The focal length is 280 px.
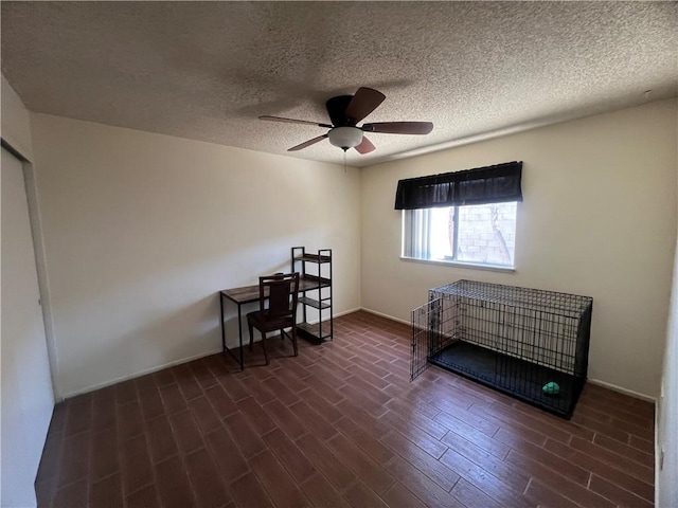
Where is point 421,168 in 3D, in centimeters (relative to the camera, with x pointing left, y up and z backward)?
(-114, 118, -384)

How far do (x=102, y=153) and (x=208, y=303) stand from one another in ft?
5.84

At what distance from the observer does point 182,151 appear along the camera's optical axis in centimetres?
298

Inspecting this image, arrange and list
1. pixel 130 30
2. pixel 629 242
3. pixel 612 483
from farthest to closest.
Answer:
pixel 629 242
pixel 612 483
pixel 130 30

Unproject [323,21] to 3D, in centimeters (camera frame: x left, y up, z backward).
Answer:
(7, 110, -131)

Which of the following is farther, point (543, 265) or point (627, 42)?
point (543, 265)

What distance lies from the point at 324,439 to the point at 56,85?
3045mm

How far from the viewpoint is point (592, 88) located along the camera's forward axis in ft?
6.54

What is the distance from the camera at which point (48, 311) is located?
238cm

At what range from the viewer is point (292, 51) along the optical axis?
1542mm

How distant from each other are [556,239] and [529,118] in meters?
1.20

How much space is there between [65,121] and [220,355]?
2701mm

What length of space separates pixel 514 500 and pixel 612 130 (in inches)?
116

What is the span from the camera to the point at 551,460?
5.87 feet

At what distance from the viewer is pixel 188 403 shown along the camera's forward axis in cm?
242

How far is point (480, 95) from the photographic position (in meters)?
2.11

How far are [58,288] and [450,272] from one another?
13.5 ft

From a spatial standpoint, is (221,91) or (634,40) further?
(221,91)

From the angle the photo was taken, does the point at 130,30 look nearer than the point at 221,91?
Yes

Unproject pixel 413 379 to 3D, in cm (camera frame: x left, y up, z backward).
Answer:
(-74, -124, -273)

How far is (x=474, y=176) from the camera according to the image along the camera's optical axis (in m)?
3.26

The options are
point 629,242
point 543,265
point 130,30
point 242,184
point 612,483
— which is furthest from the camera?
point 242,184

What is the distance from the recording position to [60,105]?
2154mm
